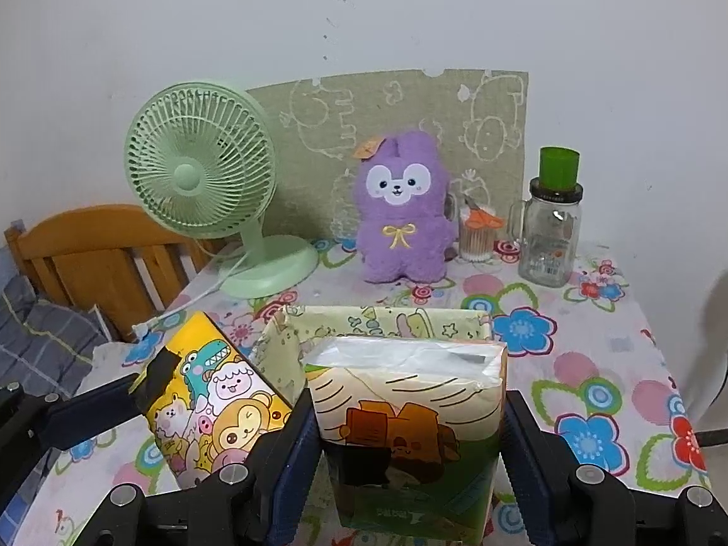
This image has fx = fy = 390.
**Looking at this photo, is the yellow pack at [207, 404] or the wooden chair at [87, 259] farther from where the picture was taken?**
wooden chair

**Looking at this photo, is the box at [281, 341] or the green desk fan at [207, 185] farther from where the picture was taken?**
green desk fan

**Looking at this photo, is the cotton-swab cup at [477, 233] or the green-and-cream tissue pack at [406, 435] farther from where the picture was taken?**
cotton-swab cup

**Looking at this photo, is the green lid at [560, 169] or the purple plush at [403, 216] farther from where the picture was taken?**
purple plush

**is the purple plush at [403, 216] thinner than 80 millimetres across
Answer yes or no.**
no

